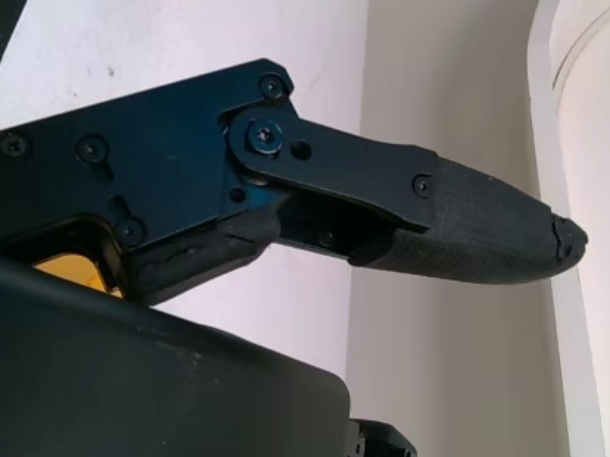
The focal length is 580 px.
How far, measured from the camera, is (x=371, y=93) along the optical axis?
4.042 ft

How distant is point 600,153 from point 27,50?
37.27 inches

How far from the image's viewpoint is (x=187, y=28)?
38.7 centimetres

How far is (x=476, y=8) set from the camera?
48.59 inches

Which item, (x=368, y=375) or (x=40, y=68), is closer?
(x=40, y=68)

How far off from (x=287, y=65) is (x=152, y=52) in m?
0.252

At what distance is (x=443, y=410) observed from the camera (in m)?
0.934

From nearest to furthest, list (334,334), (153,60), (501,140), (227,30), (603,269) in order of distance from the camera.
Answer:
(153,60), (227,30), (334,334), (603,269), (501,140)

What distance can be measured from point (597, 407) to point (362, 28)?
0.658 meters

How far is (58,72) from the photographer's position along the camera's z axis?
0.267 m

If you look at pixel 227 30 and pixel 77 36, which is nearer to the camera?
pixel 77 36

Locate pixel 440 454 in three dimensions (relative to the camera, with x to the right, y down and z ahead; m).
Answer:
(0.214, 0.358, 0.908)

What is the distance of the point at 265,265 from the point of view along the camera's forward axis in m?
0.502

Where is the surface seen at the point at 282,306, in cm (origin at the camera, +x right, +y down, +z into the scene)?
(-2.1, 7.2, 53.6)

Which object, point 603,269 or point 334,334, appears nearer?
point 334,334

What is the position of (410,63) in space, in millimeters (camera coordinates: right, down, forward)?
(225, -350, 1231)

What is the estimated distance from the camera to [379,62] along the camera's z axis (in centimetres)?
126.0

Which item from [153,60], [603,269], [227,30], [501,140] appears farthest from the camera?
[501,140]

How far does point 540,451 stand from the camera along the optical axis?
85.6 centimetres

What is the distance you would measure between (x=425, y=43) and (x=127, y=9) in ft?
3.362

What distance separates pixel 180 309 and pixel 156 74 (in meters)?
0.145

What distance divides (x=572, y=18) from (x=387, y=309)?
0.603 m

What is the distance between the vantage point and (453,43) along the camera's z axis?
1.218 m
